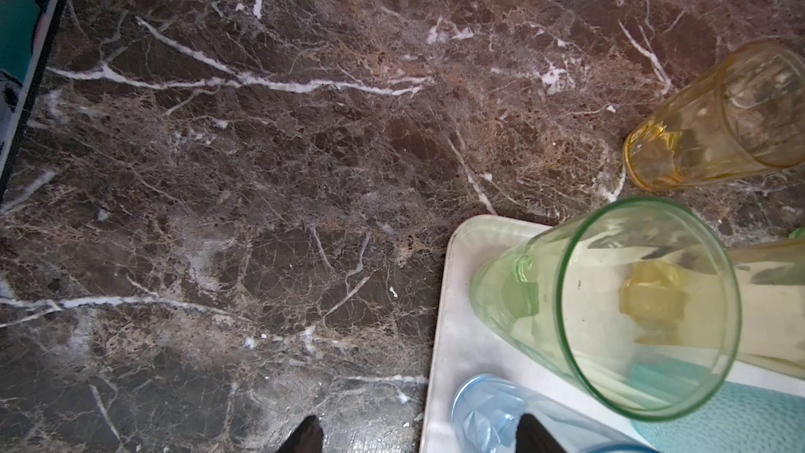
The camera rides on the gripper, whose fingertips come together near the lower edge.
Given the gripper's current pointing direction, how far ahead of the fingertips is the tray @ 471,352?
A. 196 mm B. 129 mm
B

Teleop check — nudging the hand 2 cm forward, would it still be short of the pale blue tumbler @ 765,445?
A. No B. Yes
B

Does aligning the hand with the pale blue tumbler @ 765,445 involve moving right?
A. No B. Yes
B

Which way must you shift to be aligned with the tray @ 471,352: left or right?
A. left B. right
B

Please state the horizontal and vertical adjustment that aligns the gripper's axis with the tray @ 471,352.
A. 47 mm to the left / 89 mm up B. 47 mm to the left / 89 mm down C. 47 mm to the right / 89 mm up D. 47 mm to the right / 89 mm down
D

